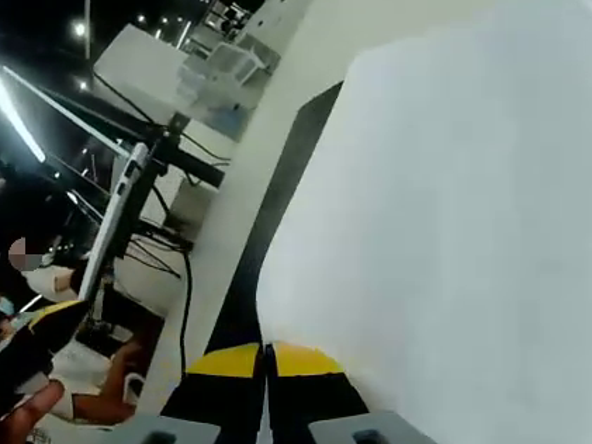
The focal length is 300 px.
depth to the spot at pixel (304,152) = 25 cm.
distance from camera to the spot at pixel (225,366) = 9 cm.
the spot at pixel (307,90) distance from viewpoint = 32 cm.
the spot at pixel (428,347) camera range = 9 cm.
depth of the spot at pixel (384,307) = 12 cm.
the spot at pixel (384,307) ↔ the spot at pixel (204,255) distance = 28 cm.
the spot at pixel (370,259) range from camera = 14 cm.
line length the spot at pixel (428,347) to the spot at pixel (370,259) = 5 cm.
